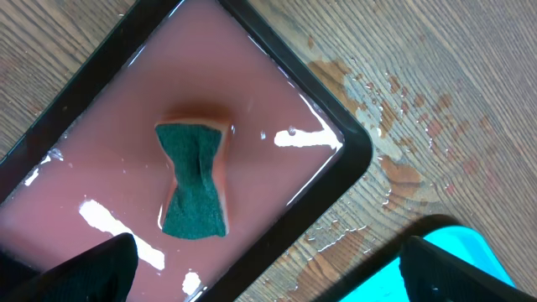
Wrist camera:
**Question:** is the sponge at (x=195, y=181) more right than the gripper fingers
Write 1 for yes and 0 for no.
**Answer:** 0

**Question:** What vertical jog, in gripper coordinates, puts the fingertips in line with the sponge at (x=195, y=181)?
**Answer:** 1.4 inches down

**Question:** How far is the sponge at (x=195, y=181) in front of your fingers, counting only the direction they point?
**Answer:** 3.9 inches

